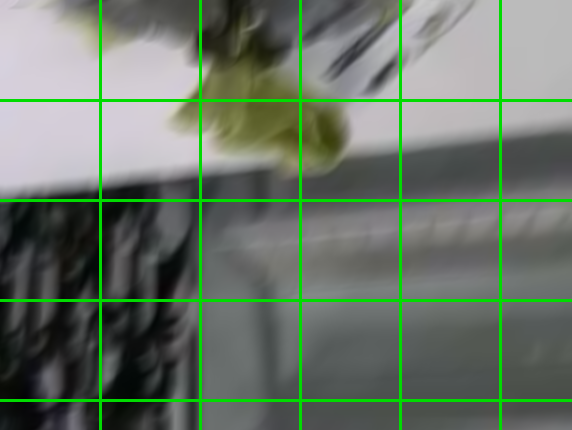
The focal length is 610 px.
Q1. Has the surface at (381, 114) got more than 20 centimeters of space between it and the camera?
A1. Yes.

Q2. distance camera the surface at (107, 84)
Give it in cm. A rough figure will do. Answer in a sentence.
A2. That's 45 centimeters.

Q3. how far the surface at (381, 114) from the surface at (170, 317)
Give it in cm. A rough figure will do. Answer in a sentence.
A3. I'd say 93 centimeters.

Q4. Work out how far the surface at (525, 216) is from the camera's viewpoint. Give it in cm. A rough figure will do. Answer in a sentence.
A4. It's about 102 centimeters away.

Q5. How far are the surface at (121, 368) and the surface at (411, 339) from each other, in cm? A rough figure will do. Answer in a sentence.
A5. I get 61 centimeters.

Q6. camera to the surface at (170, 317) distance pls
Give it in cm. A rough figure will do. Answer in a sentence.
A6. I'd say 133 centimeters.

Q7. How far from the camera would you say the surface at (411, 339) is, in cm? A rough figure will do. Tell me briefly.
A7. Close to 130 centimeters.

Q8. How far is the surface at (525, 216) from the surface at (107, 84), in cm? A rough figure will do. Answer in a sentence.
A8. The distance is about 79 centimeters.

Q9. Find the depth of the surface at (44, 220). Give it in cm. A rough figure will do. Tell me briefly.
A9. About 129 centimeters.

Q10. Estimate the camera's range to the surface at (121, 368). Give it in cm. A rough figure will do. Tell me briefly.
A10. 119 centimeters or so.

